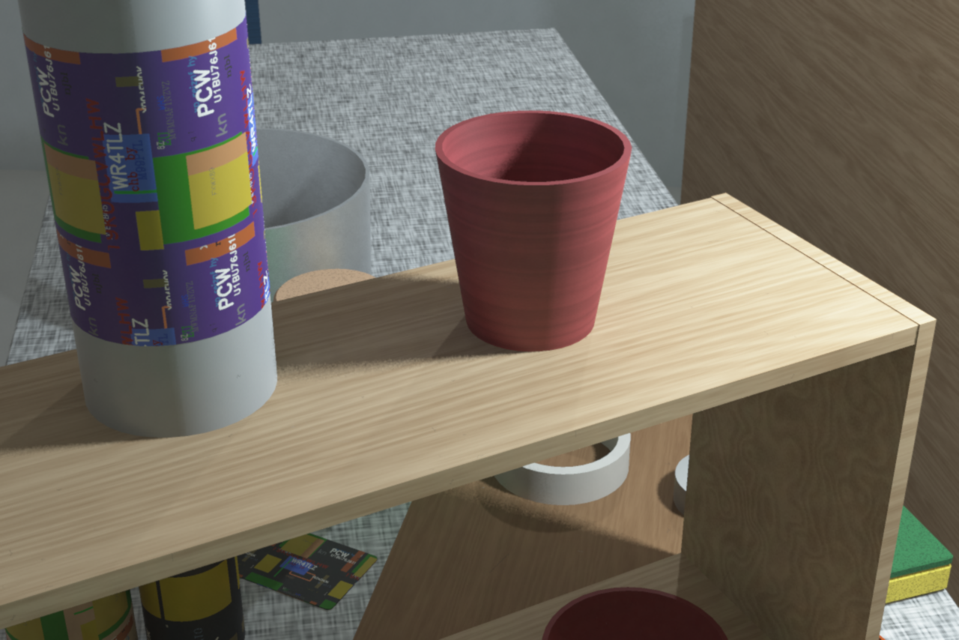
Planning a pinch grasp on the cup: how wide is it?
about 2.6 inches
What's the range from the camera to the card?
about 32.6 inches
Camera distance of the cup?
about 21.3 inches
